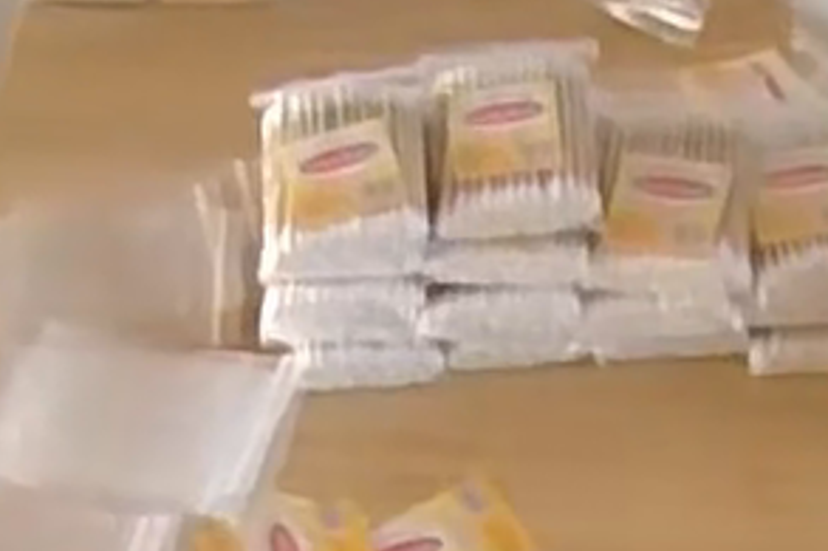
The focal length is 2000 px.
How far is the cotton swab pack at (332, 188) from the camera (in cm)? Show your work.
Edge pixels: (342, 73), (342, 280)
Real size ≈ 7.3 cm
Size in the image = 280 − 73 = 207 px
Depth = focal length × real size / size in the image = 2000 × 7.3 / 207 = 70.5 cm
